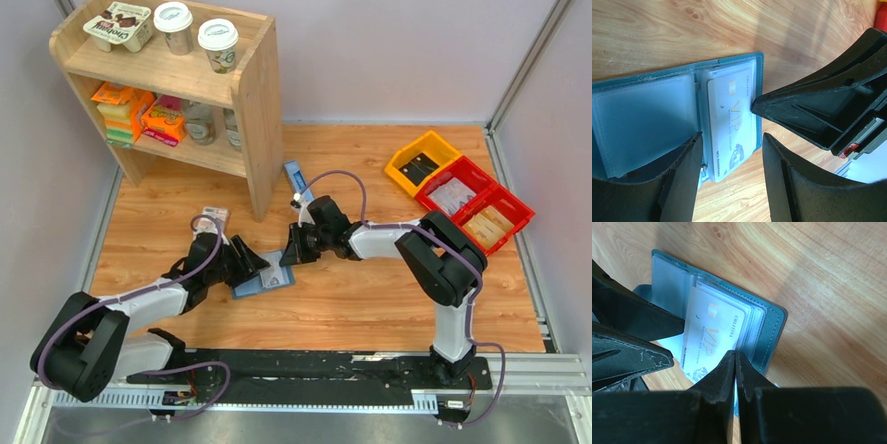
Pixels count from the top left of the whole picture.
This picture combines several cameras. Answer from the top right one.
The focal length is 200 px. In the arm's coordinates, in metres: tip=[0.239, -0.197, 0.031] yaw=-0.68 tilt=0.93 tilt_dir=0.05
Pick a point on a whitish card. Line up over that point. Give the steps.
Whitish card: at (728, 125)
Where the gripper would land: (721, 131)
Gap right in the image ≈ 0.008 m
Gap up in the image ≈ 0.003 m
Image right, in the arm's axes = (cos(yaw), sin(yaw)) = (cos(-0.68), sin(-0.68)) = (0.778, -0.629)
Image up, in the arm's axes = (-sin(yaw), cos(yaw)) = (0.629, 0.778)
Move = gap right × image right + gap up × image up = 0.008 × (0.778, -0.629) + 0.003 × (0.629, 0.778) = (0.008, -0.003) m
Goal = tip + move = (0.239, -0.197) + (0.008, -0.003) = (0.247, -0.200) m
Length of the move = √(0.008² + (-0.003)²) = 0.009 m
Lined up before the move (within 0.02 m)? 0.009 < 0.02, so yes
